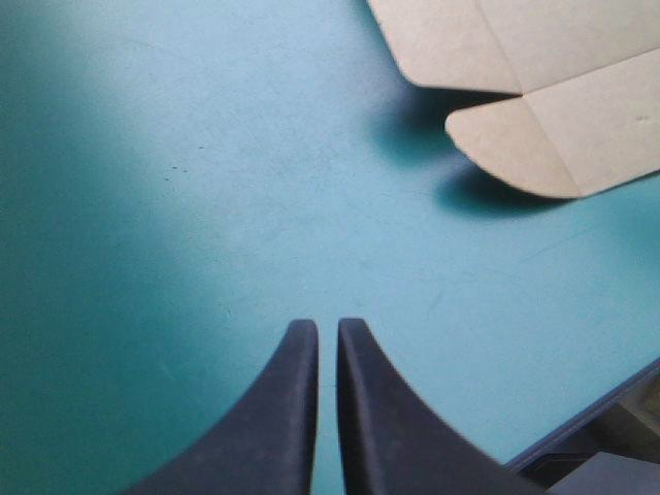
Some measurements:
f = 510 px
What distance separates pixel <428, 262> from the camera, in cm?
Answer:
Approx. 36.6 centimetres
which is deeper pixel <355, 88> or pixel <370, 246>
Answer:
Pixel <355, 88>
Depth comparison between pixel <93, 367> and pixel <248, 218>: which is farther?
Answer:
Pixel <248, 218>
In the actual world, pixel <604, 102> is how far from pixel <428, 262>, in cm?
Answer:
Approx. 20.5 centimetres
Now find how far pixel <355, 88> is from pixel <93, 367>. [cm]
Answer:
Approx. 31.7 centimetres
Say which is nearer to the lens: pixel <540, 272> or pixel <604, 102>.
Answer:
Pixel <540, 272>
